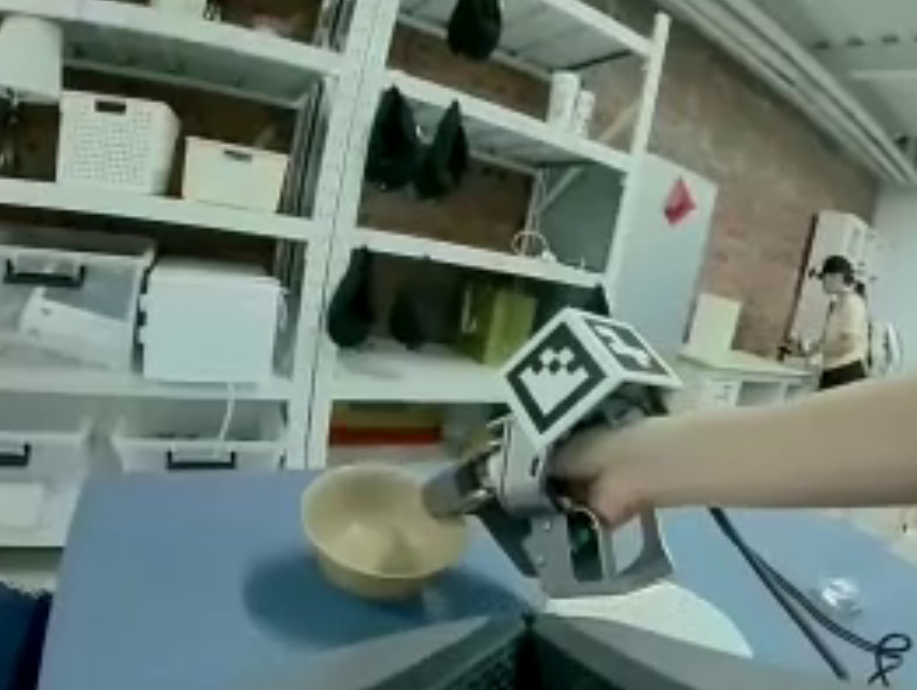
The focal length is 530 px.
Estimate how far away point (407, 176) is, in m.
1.303
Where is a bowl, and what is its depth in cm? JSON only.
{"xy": [369, 530], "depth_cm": 40.3}
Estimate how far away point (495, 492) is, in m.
0.324
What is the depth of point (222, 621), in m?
0.286
